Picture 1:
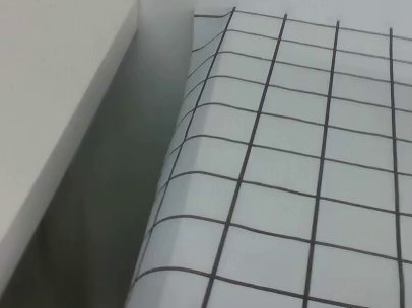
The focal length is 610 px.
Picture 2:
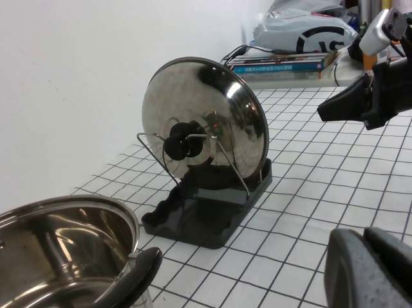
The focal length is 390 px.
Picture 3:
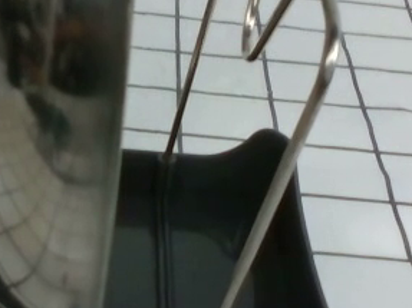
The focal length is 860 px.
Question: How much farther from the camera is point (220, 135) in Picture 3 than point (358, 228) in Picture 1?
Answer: 7.0 inches

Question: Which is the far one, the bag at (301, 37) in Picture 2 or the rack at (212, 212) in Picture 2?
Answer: the bag

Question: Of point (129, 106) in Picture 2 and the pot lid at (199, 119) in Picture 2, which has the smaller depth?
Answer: the pot lid at (199, 119) in Picture 2

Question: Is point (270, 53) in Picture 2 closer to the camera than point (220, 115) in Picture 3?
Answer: no

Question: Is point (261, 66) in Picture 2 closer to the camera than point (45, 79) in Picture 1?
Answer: no

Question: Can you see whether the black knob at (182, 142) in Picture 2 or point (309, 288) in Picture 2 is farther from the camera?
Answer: the black knob at (182, 142) in Picture 2

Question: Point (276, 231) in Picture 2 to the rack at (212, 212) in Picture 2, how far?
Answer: 4.0 inches

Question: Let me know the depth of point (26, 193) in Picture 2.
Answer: 26.5 inches

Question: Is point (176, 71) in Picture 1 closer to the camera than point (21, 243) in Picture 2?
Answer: no

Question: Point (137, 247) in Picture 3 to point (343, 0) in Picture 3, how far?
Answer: 12.4 inches

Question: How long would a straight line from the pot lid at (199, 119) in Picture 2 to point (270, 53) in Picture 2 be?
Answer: 29.0 inches

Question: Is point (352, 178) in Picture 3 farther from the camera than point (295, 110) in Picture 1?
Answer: yes

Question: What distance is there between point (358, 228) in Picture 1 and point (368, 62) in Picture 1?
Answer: 7.6 inches

